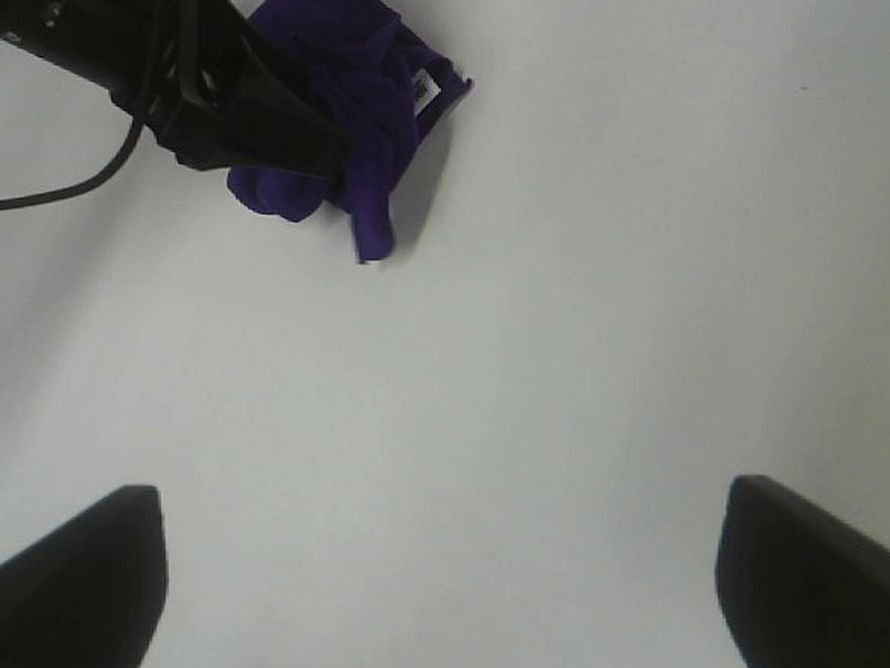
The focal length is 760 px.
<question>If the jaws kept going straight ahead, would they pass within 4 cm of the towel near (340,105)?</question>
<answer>no</answer>
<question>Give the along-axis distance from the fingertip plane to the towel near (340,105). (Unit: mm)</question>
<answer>340 mm</answer>
